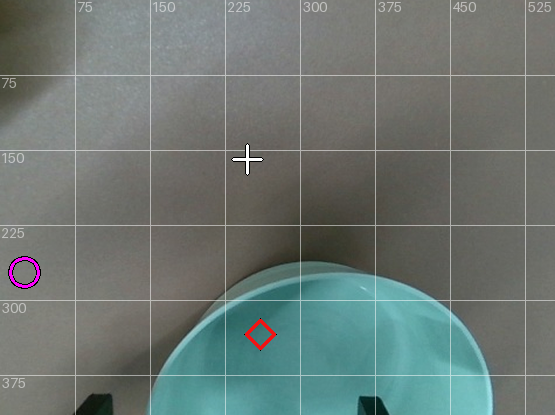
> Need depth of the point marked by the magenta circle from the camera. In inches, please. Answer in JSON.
{"estimate_in": 6.5}
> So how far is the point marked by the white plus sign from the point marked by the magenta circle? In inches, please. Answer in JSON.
{"estimate_in": 3.7}
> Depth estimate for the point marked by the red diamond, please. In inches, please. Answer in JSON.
{"estimate_in": 7.2}
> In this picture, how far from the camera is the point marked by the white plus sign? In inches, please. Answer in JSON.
{"estimate_in": 6.5}
